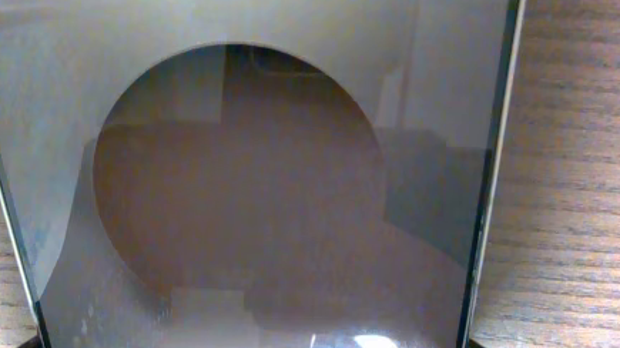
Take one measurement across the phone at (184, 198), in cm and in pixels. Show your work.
Actual size ~ 8.0 cm
Edge pixels: (0, 198), (491, 198)
Apparent size = 491 - 0 = 491 px
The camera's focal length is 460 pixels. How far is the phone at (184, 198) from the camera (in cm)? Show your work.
Distance = focal length * actual size / apparent size = 460 * 8.0 / 491 = 7.5 cm
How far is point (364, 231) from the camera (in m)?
0.08
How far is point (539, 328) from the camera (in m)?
0.09
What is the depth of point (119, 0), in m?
0.06
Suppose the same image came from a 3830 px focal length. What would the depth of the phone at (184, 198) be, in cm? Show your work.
Distance = focal length * actual size / apparent size = 3830 * 8.0 / 491 = 62.4 cm
